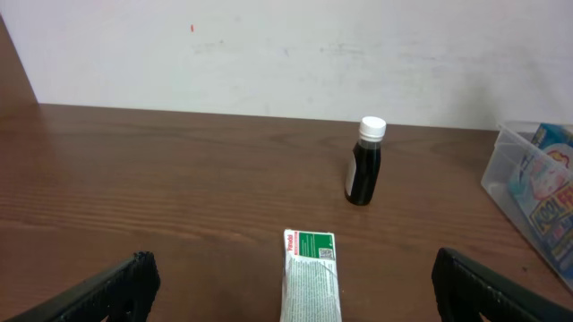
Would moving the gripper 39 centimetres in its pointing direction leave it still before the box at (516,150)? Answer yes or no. no
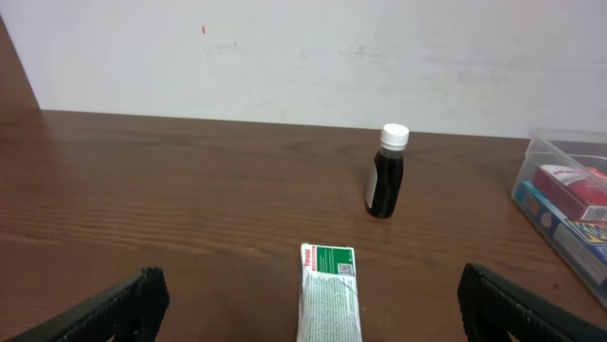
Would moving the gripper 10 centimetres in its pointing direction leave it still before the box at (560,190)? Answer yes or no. yes
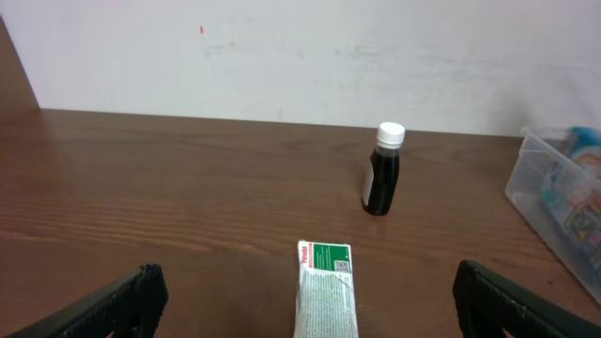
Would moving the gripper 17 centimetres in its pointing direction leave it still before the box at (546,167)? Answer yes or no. yes
